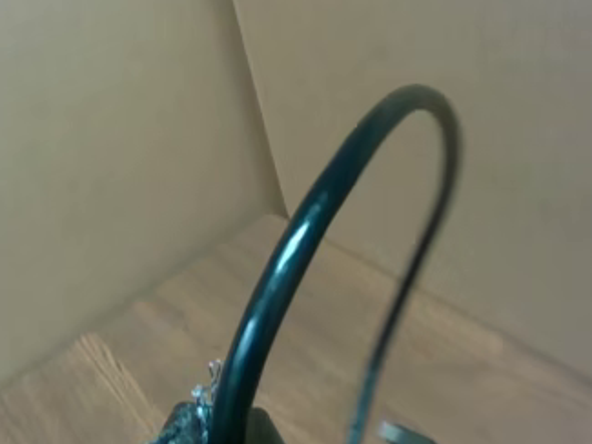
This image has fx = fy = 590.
Operator: Tell which is farther away: pixel [445, 421] or pixel [337, 357].
Robot: Pixel [337, 357] is further away.
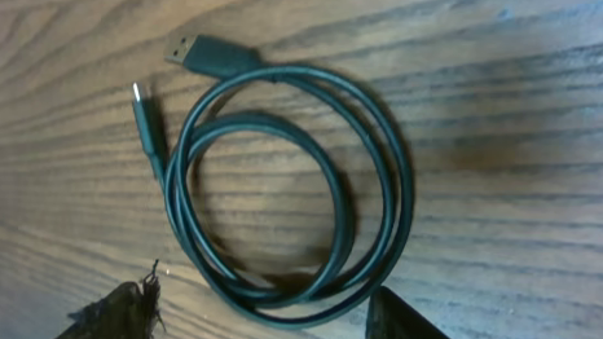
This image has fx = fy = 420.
Operator: Tell which is farther away: pixel [409, 122] or pixel [168, 67].
Robot: Pixel [168, 67] is further away.
